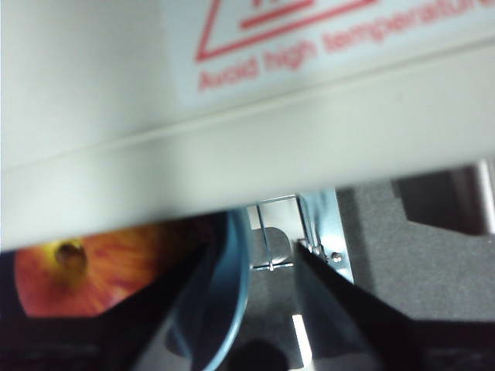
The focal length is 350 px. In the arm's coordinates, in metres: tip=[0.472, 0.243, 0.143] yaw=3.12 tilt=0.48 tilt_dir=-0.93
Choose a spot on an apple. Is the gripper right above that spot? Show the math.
Apple: at (73, 277)
Going straight down, the gripper lands at: (253, 251)
Error right in the image ≈ -0.057 m
Error up in the image ≈ -0.008 m
Image right, in the arm's axes = (cos(yaw), sin(yaw)) = (cos(3.12), sin(3.12)) = (-1.000, 0.022)
Image up, in the arm's axes = (-sin(yaw), cos(yaw)) = (-0.022, -1.000)
Move = error right × image right + error up × image up = -0.057 × (-1.000, 0.022) + (-0.008) × (-0.022, -1.000) = (0.057, 0.007) m
Target = tip + move = (0.472, 0.243) + (0.057, 0.007) = (0.529, 0.250) m
Distance to move = √(0.057² + 0.007²) = 0.057 m
Lined up (within 0.02 m)? 0.057 ≥ 0.02, so no
